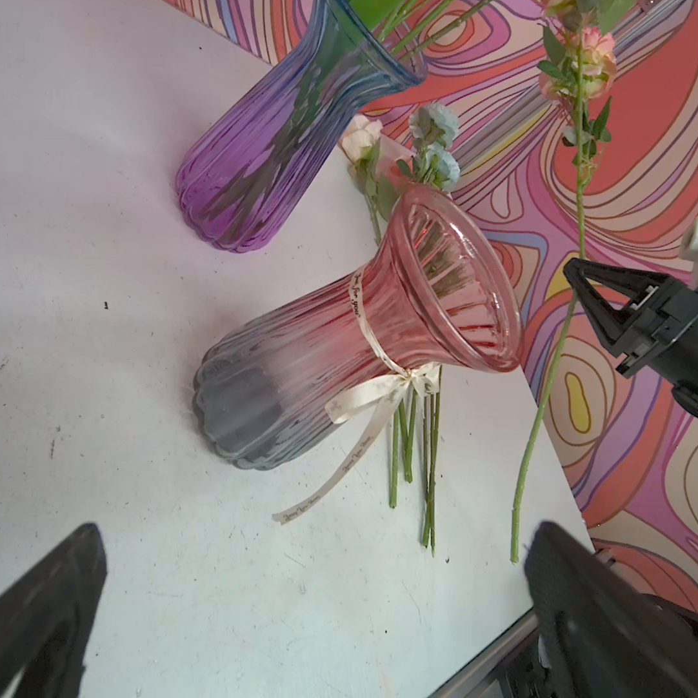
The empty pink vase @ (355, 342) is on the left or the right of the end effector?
It's right for the empty pink vase @ (355, 342).
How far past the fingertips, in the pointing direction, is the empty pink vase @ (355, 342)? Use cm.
Roughly 13.4 cm.
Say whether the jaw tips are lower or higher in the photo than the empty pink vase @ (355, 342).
In the photo, the jaw tips appear lower than the empty pink vase @ (355, 342).
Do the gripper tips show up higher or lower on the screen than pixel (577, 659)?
The gripper tips are higher in the photo.
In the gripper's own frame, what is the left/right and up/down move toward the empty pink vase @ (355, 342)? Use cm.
The gripper should go 2.3 cm to the right and 3.1 cm down.
